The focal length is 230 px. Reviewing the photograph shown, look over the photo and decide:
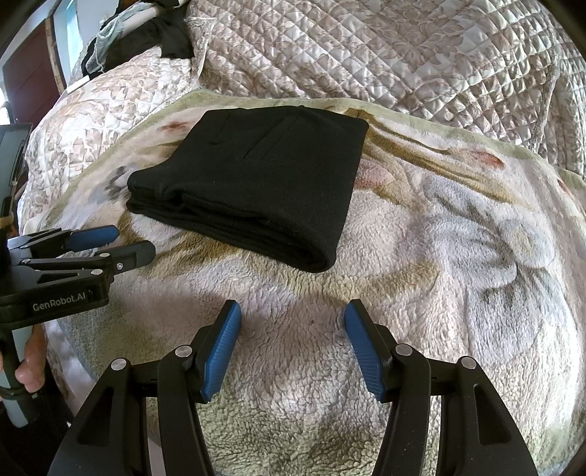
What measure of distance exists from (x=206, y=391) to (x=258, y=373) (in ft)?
0.139

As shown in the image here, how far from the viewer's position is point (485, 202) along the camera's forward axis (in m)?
0.167

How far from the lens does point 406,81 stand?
31.2 cm

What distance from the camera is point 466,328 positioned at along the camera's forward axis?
9.5 cm

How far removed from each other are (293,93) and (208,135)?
282 mm

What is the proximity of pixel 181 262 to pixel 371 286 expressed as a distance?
12.2 centimetres

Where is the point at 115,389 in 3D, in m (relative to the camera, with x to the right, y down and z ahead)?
(-0.057, 0.047, 0.045)

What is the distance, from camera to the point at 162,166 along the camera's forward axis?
18.8 cm

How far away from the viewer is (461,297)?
4.31 inches

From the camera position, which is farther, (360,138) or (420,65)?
(420,65)

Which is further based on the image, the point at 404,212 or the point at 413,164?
the point at 413,164

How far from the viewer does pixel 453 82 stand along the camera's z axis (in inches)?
10.31

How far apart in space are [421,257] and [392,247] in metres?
0.021

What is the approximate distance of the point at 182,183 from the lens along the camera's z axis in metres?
0.151

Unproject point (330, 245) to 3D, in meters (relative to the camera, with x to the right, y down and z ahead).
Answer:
(0.019, 0.004, 0.118)

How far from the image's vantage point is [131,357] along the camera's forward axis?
0.099 metres

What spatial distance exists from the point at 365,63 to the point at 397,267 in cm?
40.4

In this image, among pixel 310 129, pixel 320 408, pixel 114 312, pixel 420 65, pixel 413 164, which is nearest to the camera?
pixel 320 408

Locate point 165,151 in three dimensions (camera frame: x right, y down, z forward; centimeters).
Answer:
(-17.8, -12.2, 27.4)

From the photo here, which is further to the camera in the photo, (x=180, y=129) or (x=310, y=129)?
(x=180, y=129)

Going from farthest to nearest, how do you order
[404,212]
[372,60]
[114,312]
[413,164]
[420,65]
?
[372,60], [420,65], [413,164], [404,212], [114,312]

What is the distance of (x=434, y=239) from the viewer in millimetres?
141

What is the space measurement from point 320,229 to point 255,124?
0.156 meters
